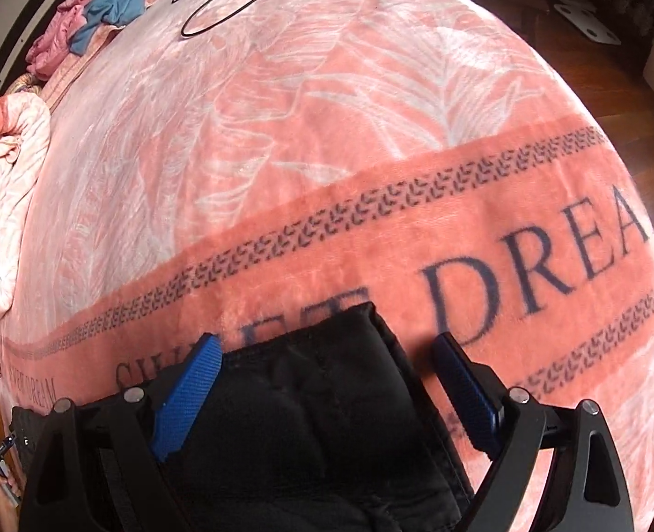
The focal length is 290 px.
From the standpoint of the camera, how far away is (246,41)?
19.7cm

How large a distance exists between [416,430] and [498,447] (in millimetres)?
45

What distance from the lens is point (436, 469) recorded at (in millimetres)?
90

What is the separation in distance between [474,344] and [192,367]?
0.364ft

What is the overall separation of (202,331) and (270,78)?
17.4 centimetres

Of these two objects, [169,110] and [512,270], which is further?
[169,110]

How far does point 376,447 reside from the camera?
3.89 inches

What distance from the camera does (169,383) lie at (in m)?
0.078

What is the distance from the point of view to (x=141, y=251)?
167mm

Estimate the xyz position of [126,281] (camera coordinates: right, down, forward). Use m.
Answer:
(-0.142, 0.012, 0.168)

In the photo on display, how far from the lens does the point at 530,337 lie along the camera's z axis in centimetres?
10.0

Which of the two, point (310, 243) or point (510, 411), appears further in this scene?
point (310, 243)

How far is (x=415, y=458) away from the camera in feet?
0.307

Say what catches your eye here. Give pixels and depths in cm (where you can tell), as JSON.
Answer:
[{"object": "blanket", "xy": [278, 164], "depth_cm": 14.9}, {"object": "black cable", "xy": [236, 12]}]

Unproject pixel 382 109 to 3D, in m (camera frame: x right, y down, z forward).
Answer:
(0.031, -0.087, 0.142)

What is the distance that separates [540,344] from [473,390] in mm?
53

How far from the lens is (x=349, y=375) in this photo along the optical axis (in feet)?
0.366

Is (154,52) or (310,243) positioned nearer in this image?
(310,243)
